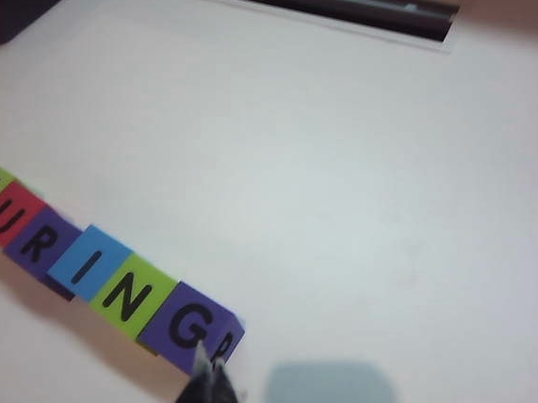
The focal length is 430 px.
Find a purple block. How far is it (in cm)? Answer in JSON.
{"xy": [187, 317], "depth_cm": 30.6}
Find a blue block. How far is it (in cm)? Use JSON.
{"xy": [91, 259], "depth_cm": 34.3}
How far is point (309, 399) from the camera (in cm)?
31.3
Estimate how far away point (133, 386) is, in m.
0.336
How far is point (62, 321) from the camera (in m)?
0.374
